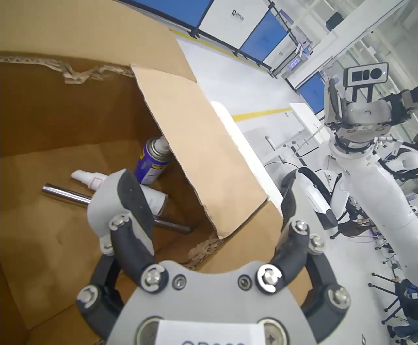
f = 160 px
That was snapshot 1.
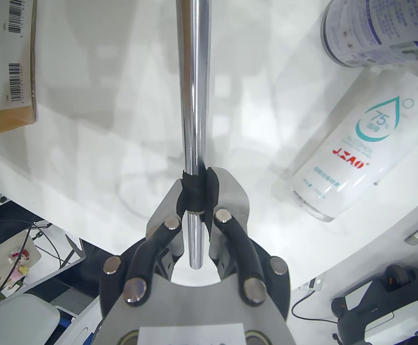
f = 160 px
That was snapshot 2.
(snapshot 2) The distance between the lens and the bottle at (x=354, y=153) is 90 millimeters.
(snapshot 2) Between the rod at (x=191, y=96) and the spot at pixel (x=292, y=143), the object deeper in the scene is the spot at pixel (x=292, y=143).
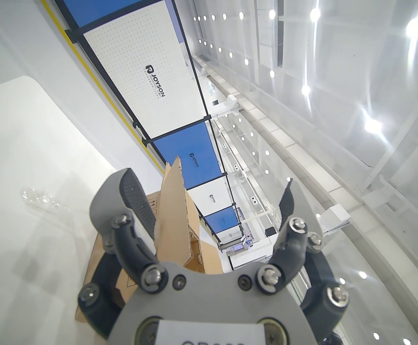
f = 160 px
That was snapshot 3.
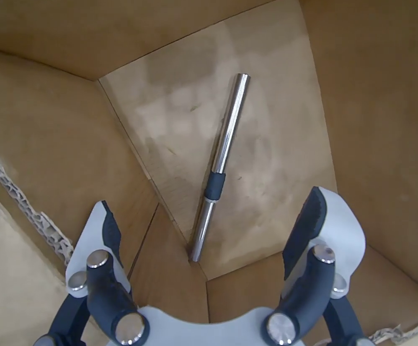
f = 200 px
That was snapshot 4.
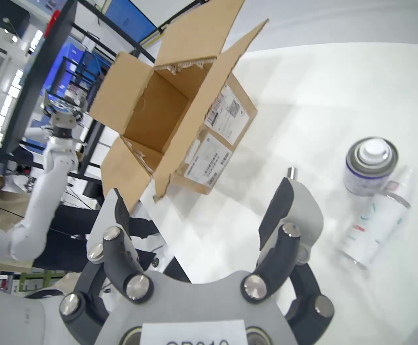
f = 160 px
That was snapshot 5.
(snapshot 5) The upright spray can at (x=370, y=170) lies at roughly 143 millimeters from the camera.
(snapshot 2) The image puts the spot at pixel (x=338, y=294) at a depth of 1022 millimeters.
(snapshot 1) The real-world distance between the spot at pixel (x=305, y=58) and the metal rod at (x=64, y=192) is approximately 7441 millimeters.
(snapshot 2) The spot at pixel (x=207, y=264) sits 222 millimeters from the camera.
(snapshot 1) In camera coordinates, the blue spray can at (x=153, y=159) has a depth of 229 millimeters.
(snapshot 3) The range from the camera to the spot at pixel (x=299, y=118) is 8728 millimeters.
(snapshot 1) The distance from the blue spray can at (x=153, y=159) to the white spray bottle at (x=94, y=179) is 95 millimeters.
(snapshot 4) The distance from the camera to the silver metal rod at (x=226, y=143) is 244 millimeters.
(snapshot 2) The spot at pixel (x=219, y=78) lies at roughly 114 millimeters from the camera.
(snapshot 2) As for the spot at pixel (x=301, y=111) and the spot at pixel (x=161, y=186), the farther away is the spot at pixel (x=161, y=186).
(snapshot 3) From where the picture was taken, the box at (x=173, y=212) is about 276 millimeters away.
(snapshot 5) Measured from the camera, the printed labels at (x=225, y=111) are 303 millimeters away.
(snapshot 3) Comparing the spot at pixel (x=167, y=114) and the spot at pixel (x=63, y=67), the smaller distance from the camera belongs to the spot at pixel (x=63, y=67).
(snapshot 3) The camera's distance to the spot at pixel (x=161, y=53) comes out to 1811 millimeters.
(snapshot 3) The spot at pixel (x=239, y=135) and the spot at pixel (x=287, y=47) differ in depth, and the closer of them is the spot at pixel (x=287, y=47).
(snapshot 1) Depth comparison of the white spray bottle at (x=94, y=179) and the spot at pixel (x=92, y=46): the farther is the white spray bottle at (x=94, y=179).
